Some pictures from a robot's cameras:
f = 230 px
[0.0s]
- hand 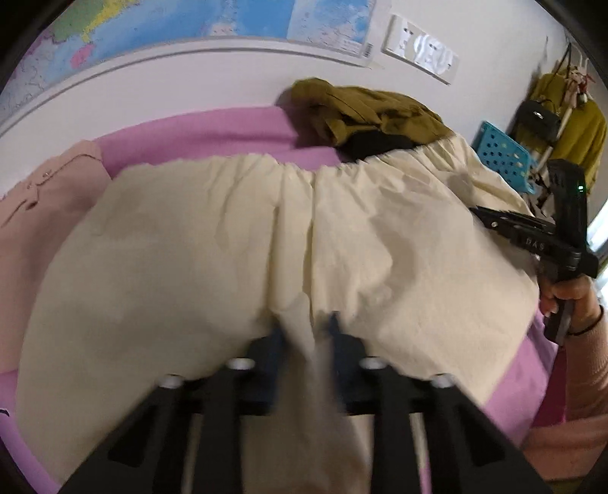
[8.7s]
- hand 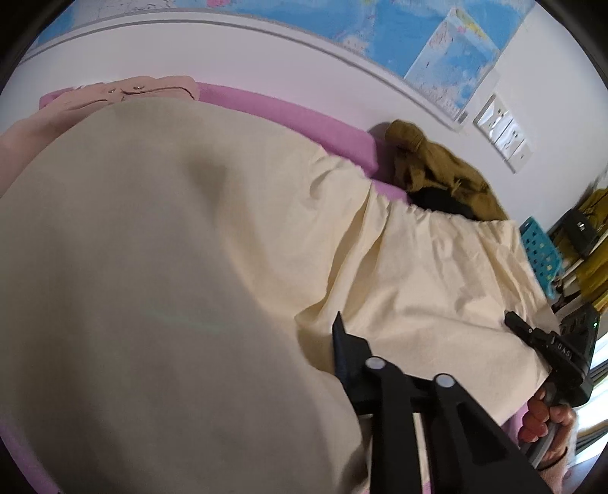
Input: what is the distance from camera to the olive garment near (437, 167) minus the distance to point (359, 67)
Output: Roughly 4.2 centimetres.
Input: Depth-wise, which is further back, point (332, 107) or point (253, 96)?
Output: Point (332, 107).
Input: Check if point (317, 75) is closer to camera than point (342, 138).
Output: Yes.
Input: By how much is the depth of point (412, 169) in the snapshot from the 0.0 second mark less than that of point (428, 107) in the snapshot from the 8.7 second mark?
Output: 4.0 centimetres.
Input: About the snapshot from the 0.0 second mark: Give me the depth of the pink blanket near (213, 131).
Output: Roughly 27.3 centimetres.
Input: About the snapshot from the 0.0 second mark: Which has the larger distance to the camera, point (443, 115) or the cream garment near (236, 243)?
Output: Point (443, 115).
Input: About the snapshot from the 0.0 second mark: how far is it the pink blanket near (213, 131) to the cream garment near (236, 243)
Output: Roughly 22.3 centimetres.
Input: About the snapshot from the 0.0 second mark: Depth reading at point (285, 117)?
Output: Roughly 32.0 centimetres.
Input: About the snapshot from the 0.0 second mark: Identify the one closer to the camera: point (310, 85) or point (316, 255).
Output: Point (316, 255).
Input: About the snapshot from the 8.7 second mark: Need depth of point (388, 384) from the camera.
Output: Roughly 6.4 centimetres.
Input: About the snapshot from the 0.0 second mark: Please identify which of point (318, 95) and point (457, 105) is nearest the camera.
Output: Point (318, 95).
